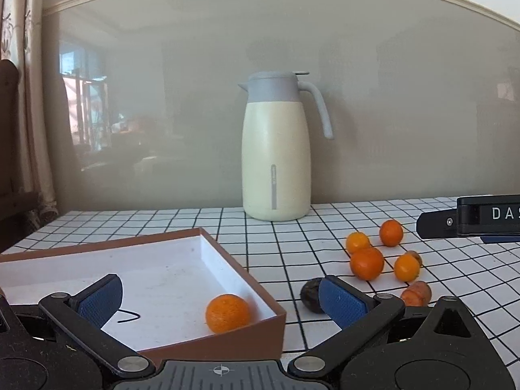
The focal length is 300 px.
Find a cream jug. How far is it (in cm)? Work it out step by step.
Pixel: (276, 152)
Edges: (285, 72), (289, 220)
Span in the image = sqrt((289 - 285)**2 + (220 - 72)**2) = 148 px
Real span ~ 26.1 cm
Depth = focal length * real span / span in the image = 300 * 26.1 / 148 = 52.9 cm
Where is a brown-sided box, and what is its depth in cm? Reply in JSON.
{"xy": [171, 274], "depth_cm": 35.7}
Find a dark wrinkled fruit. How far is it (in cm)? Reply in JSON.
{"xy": [310, 300], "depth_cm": 26.5}
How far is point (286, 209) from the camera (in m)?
0.520
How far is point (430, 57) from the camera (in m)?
0.543
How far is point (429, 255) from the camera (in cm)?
34.4
